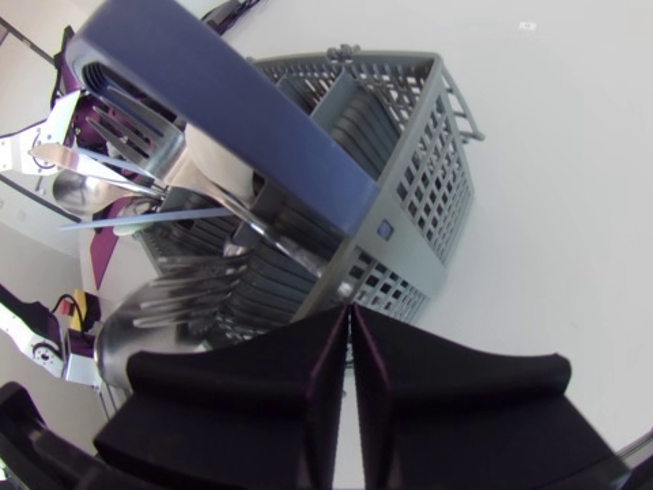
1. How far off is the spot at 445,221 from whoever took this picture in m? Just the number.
0.151
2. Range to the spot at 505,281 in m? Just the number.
0.166
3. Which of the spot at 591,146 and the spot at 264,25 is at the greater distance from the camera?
spot at 264,25
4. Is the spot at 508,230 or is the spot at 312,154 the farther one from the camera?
spot at 508,230
